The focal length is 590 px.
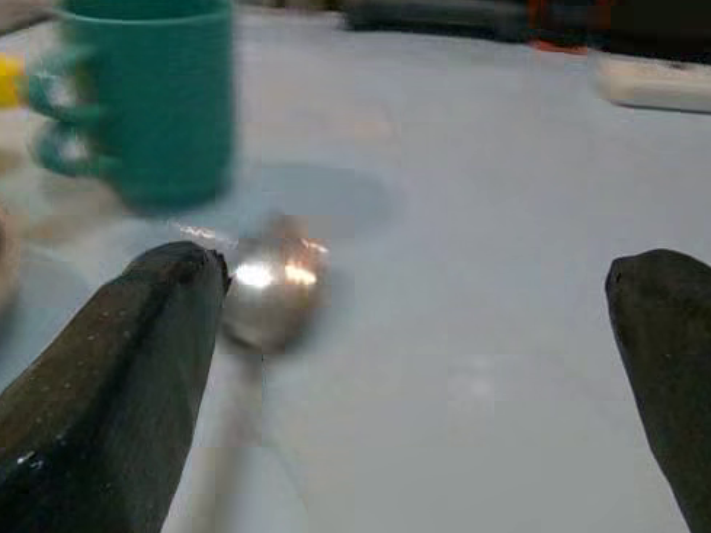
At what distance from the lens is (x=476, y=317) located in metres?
0.239

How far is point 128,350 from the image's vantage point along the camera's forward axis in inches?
2.62

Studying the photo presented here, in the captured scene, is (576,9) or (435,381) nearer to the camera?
(435,381)

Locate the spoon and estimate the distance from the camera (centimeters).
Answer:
(266, 281), 21.0 centimeters

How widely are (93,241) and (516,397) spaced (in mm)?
192

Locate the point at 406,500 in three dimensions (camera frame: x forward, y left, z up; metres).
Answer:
(0.173, -0.015, -0.067)

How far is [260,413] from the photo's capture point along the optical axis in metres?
0.195

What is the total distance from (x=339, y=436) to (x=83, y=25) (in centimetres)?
18.1

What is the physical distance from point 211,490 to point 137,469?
11.3cm

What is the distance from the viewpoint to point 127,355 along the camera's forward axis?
0.066 m

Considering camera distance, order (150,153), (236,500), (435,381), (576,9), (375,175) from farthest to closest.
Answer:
(576,9) > (375,175) > (150,153) > (435,381) > (236,500)

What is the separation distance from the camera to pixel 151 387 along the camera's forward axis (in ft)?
0.234

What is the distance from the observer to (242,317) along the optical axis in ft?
0.687

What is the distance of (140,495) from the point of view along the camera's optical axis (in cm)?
6.9

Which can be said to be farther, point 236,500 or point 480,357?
point 480,357

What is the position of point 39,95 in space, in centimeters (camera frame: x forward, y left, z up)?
(21.6, 11.8, 6.4)

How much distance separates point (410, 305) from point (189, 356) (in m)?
0.164

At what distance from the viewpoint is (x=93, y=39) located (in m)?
0.225
